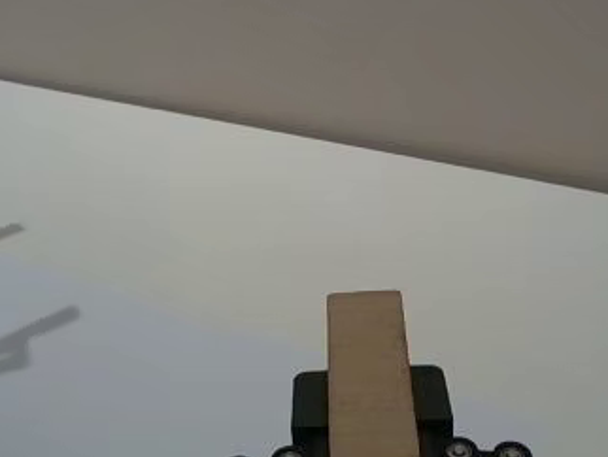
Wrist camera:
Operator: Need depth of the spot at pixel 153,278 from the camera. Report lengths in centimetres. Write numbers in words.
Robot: thirty-seven centimetres
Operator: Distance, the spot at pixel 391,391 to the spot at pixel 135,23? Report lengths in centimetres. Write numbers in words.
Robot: forty centimetres
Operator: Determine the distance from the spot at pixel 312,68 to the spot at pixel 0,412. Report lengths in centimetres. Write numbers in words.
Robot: twenty-five centimetres
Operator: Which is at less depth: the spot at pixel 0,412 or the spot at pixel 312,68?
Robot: the spot at pixel 0,412
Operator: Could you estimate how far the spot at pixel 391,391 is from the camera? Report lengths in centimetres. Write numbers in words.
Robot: fifteen centimetres
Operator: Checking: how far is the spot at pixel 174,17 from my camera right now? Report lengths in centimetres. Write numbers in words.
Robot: forty-seven centimetres
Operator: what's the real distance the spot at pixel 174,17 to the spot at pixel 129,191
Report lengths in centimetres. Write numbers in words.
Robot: twelve centimetres
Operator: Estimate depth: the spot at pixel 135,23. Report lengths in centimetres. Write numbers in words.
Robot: forty-nine centimetres
